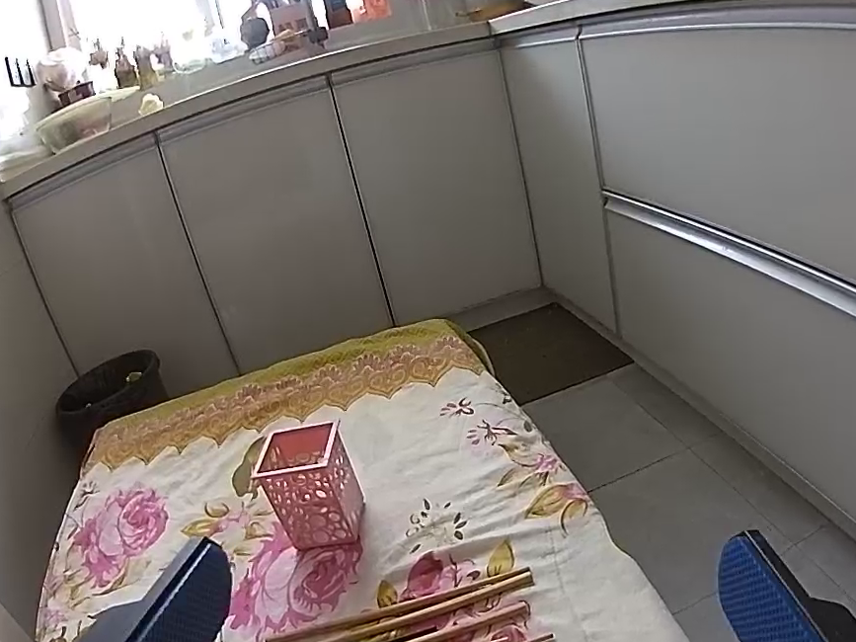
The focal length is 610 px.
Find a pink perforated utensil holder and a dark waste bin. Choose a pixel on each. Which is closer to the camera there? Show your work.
Pink perforated utensil holder: pixel (302, 471), depth ≈ 52.1 cm
Dark waste bin: pixel (138, 382), depth ≈ 106.7 cm
Depths: 52.1 < 106.7
Answer: pink perforated utensil holder
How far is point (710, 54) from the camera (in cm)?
67.0
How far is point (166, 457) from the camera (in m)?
0.745
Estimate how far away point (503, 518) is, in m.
0.557
